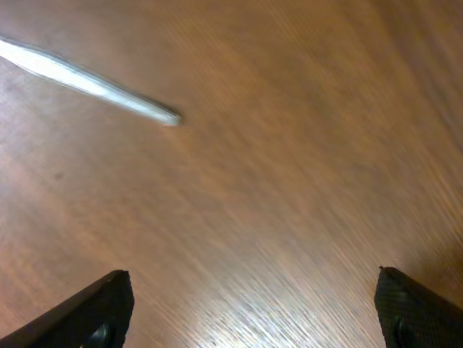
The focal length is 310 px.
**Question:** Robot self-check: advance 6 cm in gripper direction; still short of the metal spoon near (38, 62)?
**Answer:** Yes

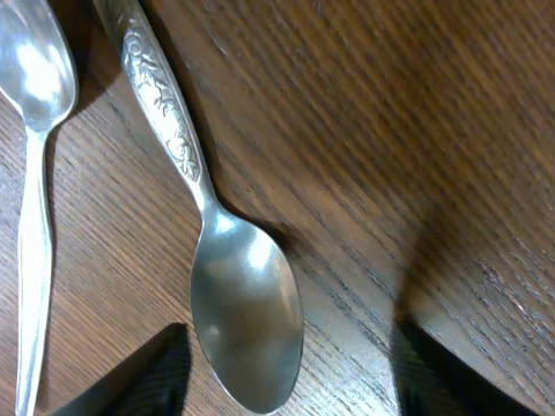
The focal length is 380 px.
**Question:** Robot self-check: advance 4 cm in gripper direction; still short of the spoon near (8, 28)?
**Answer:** No

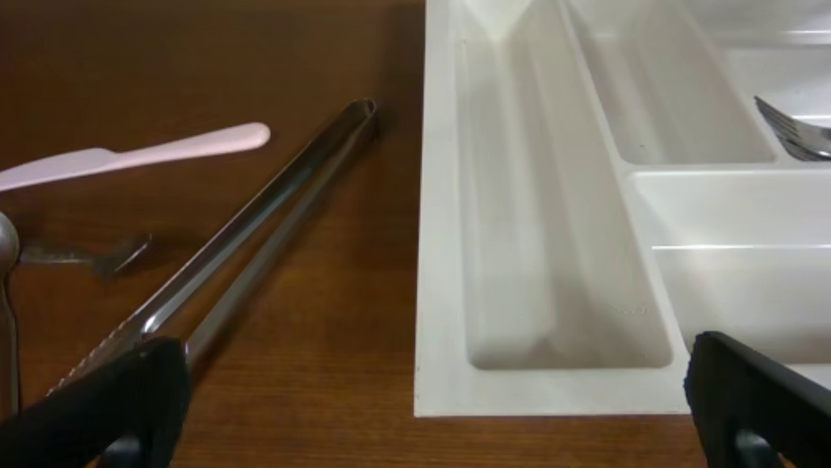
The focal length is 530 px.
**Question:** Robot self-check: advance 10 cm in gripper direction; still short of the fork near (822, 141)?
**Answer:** Yes

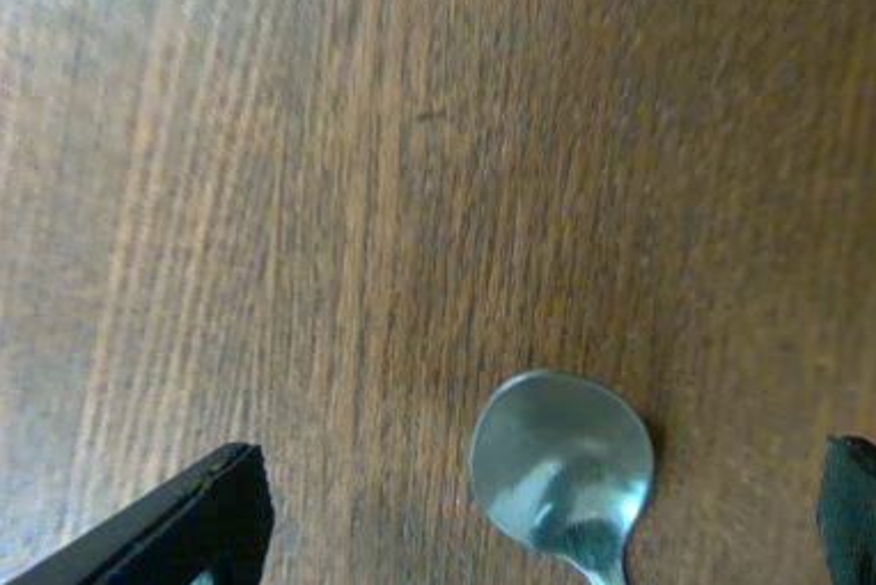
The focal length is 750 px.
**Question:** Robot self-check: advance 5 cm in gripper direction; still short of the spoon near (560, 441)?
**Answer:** No

